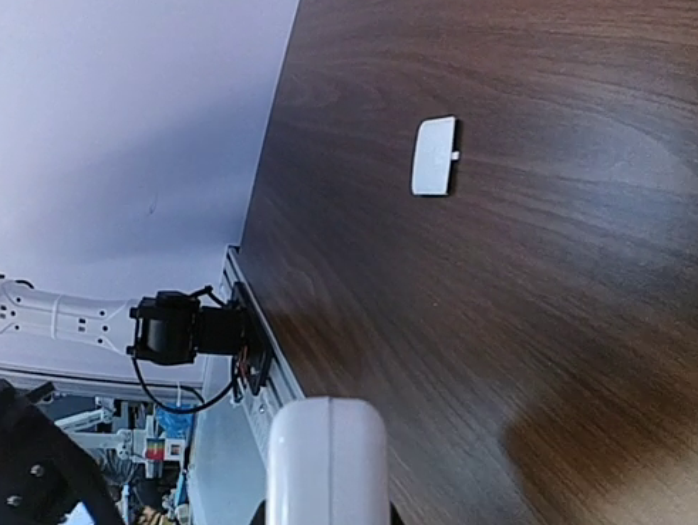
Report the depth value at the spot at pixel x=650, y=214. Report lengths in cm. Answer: 16.5
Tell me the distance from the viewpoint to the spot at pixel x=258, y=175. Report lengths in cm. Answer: 68.9
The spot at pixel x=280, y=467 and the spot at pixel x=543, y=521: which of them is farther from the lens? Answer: spot at pixel x=543, y=521
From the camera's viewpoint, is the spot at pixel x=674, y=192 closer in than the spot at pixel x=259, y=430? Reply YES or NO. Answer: YES
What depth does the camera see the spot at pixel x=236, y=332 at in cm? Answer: 59.6
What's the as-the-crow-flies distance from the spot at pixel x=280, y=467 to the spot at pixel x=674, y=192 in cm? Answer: 17.3
